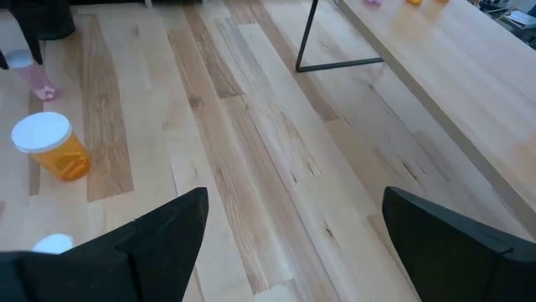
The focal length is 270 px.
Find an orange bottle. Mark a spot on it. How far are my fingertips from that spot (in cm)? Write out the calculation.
Where the fingertips would meet: at (296, 198), depth ≈ 10.9 cm
Orange bottle: at (43, 137), depth ≈ 24.7 cm
Forward = object depth - fingertip depth = 24.7 - 10.9 = 13.8 cm
Right of the fingertips ≈ -22.0 cm
Down from the fingertips ≈ -3.2 cm
Total distance = sqrt(forward^2 + right^2 + down^2) = sqrt(13.8^2 + (-22.0)^2 + (-3.2)^2) = 26.2 cm
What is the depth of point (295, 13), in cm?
58.0
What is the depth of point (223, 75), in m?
0.432
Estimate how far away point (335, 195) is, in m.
0.335
